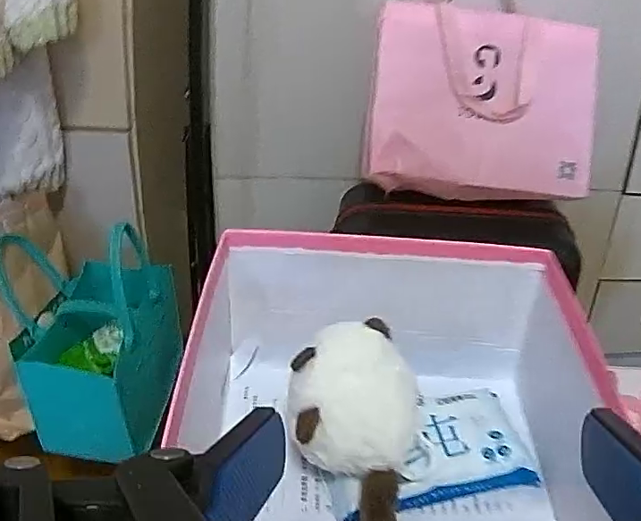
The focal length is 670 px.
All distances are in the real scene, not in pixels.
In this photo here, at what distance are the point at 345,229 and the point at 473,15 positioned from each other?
1.156ft

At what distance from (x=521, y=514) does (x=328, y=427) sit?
128 millimetres

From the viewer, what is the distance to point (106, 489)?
0.319ft

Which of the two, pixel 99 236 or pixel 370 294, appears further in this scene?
pixel 99 236

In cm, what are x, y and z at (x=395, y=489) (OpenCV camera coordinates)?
(3.7, 12.0, 33.4)

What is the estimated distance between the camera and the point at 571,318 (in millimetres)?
357

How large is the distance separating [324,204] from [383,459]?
2.600 ft

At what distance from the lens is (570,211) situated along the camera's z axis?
111.0 centimetres

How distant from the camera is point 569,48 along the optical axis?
2.848 ft

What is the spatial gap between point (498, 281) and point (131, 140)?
91.0 cm

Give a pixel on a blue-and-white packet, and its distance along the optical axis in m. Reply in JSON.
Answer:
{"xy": [473, 451], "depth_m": 0.369}

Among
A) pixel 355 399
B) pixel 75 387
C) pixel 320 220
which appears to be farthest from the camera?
pixel 320 220

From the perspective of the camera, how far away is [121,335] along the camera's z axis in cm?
99.0

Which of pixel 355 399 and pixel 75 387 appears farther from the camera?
pixel 75 387

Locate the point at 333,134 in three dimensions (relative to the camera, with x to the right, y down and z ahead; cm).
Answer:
(1.7, -19.7, 103.8)

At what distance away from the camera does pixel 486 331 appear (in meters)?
0.430

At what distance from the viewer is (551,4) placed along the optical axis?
91.9cm

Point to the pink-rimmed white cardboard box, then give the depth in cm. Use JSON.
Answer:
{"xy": [383, 250], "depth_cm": 40.5}

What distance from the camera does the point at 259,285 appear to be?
1.379 feet
